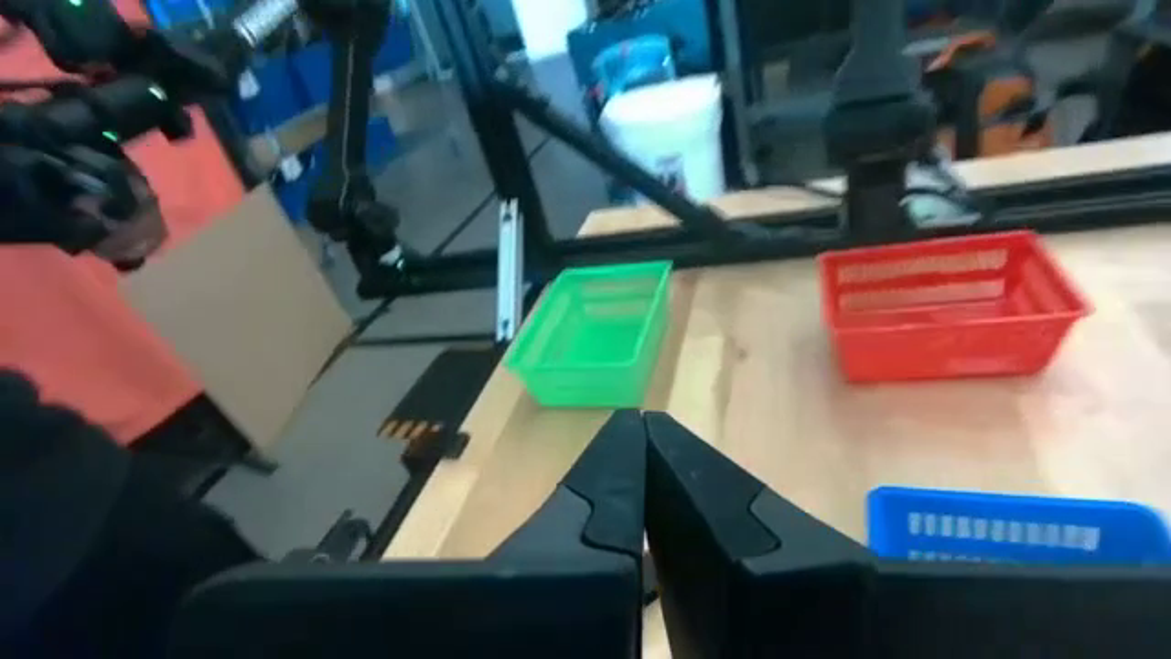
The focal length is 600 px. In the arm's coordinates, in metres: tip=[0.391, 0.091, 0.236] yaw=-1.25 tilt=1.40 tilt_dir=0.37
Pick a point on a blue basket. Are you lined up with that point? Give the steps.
Blue basket: pixel (934, 524)
Spot straight below the gripper: below the image
Offset right in the image: about 0.110 m
Offset up in the image: about 0.119 m
Image right, in the arm's axes = (cos(yaw), sin(yaw)) = (cos(-1.25), sin(-1.25)) = (0.315, -0.949)
Image up, in the arm's axes = (-sin(yaw), cos(yaw)) = (0.949, 0.315)
Move = offset right * image right + offset up * image up = 0.110 * (0.315, -0.949) + 0.119 * (0.949, 0.315) = (0.148, -0.067) m
Goal = tip + move = (0.391, 0.091) + (0.148, -0.067) = (0.539, 0.024) m
Distance to move = sqrt(0.148^2 + (-0.067)^2) = 0.162 m
Lined up (within 0.02 m)? 0.162 >= 0.02, so no
